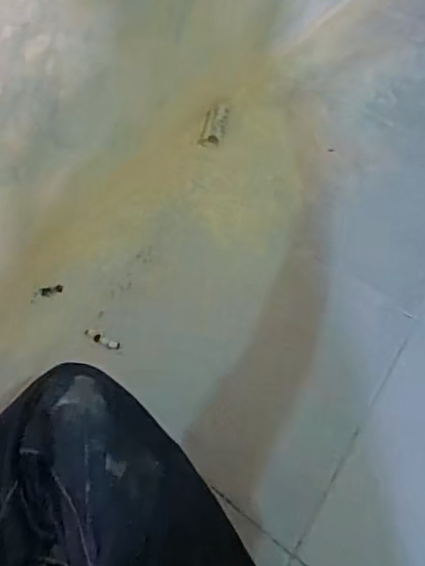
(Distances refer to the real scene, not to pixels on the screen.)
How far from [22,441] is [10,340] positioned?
10.33 inches

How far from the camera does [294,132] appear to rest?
1.04 m

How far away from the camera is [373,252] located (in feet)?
3.06

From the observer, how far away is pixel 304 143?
103.5 centimetres

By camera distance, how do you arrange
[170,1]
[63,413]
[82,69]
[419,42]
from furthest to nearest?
[419,42], [170,1], [82,69], [63,413]

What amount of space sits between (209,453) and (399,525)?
284 millimetres

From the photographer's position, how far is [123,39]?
2.179ft

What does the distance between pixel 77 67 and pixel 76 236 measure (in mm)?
308

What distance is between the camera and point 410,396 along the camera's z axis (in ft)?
2.81

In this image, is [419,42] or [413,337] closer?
[413,337]

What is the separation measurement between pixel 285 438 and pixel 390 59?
90.1cm

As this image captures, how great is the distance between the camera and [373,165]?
3.432 feet

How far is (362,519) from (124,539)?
0.33m

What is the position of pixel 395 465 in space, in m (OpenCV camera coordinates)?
(0.252, 0.245, 0.818)

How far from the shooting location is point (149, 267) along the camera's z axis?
2.885 ft

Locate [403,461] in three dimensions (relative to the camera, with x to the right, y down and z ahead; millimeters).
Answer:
(269, 245, 839)

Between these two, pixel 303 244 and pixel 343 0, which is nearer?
pixel 303 244

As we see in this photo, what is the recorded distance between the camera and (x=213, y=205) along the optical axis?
0.95 meters

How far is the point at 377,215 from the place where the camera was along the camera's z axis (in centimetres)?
97.8

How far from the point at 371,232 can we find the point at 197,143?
0.36 m

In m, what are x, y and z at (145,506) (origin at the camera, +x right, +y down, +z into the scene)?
(-0.068, 0.214, 0.564)

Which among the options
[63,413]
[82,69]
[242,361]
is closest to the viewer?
[63,413]

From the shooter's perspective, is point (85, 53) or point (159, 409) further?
point (159, 409)
